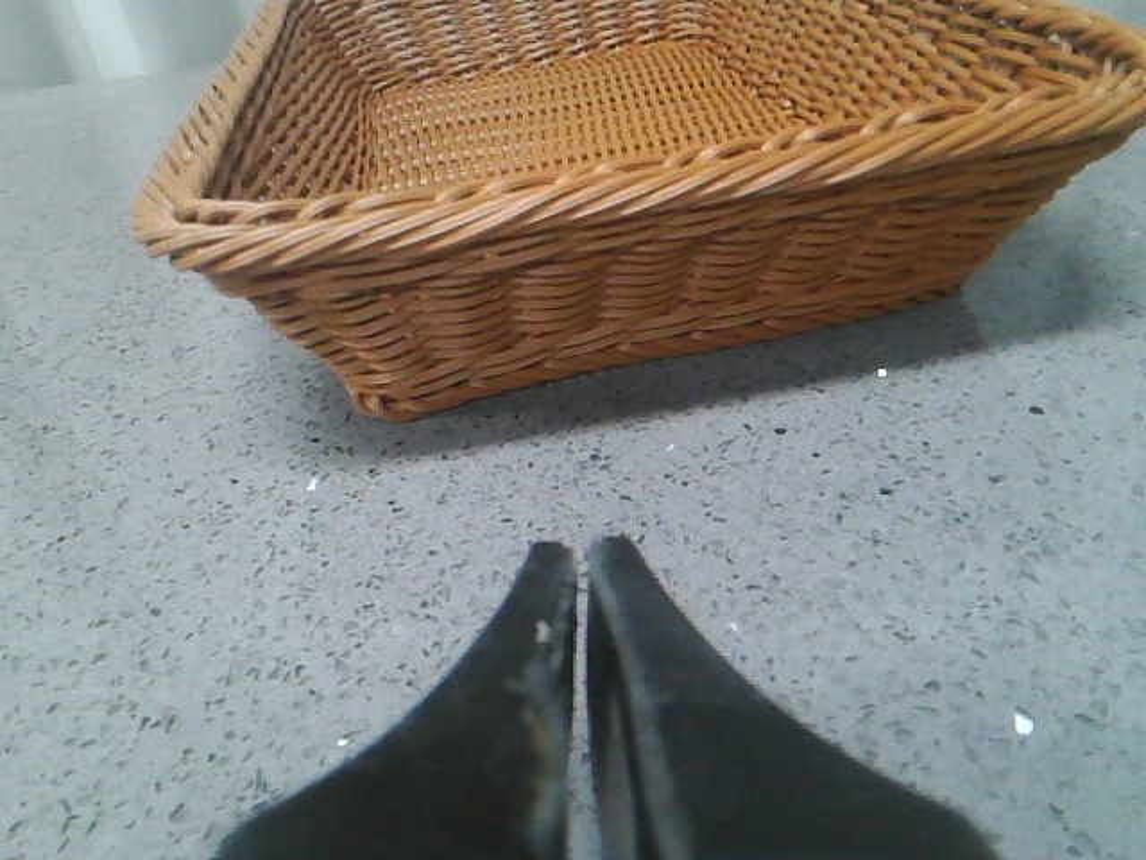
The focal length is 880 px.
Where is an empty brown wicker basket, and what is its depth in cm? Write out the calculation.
Location: (629, 269)
Edges: (135, 210), (1035, 210)
Apparent span = 1035 - 135 = 900 px
Actual span ≈ 20.7 cm
Distance = focal length × actual span / apparent span = 880 × 20.7 / 900 = 20.2 cm
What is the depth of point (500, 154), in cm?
35.6
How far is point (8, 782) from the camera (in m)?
0.157
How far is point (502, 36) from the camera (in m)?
0.458
